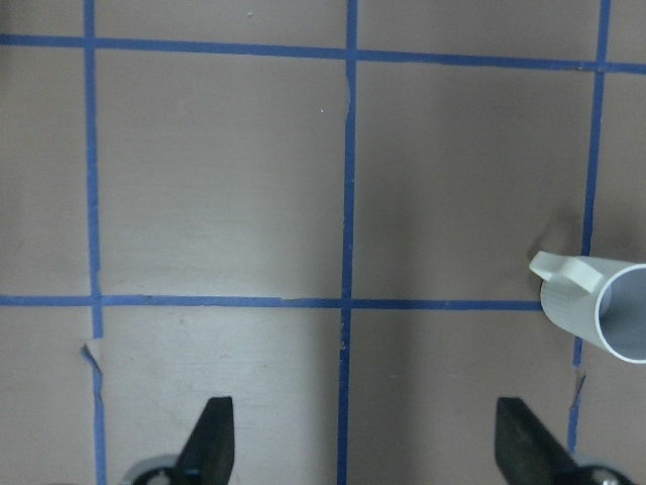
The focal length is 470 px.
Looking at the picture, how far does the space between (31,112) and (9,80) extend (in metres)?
0.035

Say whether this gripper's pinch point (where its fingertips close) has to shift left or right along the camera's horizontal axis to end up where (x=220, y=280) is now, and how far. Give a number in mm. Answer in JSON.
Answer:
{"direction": "left", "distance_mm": 115}

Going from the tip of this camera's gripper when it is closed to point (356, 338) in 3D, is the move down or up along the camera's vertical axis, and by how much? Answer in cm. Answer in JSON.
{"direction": "down", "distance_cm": 3.7}

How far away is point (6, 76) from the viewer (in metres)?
0.430

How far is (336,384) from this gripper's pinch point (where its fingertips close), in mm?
323

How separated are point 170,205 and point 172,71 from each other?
12.5cm

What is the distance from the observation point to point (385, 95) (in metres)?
0.450

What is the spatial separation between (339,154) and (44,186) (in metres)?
0.280

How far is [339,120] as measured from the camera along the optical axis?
450mm

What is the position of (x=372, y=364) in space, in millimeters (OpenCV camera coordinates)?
(48, 121, 472)

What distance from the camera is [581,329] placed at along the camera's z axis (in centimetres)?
40.7

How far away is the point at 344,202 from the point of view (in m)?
0.457

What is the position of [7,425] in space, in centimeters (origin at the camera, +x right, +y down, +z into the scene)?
(-31.3, 17.9, 45.9)

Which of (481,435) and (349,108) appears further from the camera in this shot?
(481,435)

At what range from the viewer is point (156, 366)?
0.461 m

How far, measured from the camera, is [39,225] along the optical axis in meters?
0.444

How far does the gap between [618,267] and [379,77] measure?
0.884ft

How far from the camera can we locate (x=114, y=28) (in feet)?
1.416

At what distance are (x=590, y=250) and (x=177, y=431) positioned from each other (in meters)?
0.455

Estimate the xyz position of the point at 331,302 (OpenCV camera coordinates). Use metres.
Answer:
(0.006, 0.058, 0.465)

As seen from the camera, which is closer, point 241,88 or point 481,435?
point 241,88

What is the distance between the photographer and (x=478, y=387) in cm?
48.0

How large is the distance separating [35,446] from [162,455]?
0.406 feet

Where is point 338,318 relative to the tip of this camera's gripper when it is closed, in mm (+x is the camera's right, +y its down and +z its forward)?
(0, 17, 306)
